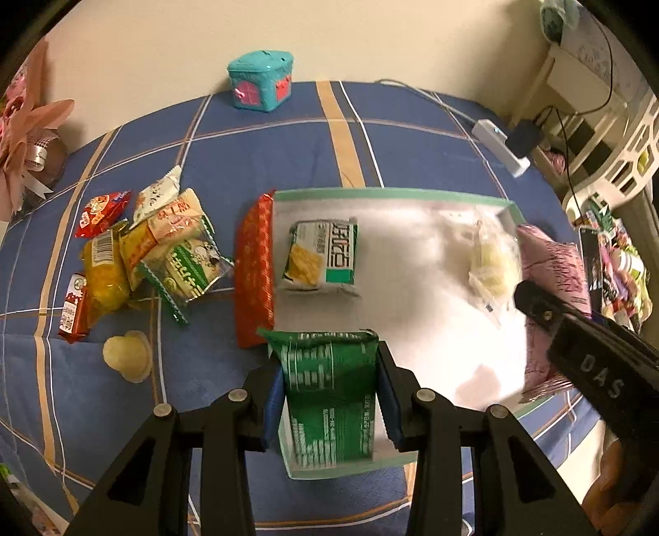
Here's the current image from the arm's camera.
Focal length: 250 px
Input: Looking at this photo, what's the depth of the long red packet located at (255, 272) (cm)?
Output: Somewhere near 17 cm.
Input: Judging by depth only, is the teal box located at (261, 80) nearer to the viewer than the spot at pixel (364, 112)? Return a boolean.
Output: true
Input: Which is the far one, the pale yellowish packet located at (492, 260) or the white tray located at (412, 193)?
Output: The white tray.
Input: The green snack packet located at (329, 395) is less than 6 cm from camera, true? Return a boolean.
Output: false
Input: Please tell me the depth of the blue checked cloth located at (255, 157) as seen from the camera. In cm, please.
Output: Approximately 26 cm.
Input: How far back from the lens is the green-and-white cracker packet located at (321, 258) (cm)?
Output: Close to 20 cm.
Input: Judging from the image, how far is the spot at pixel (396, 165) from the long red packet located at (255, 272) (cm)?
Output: Somewhere around 21 cm.
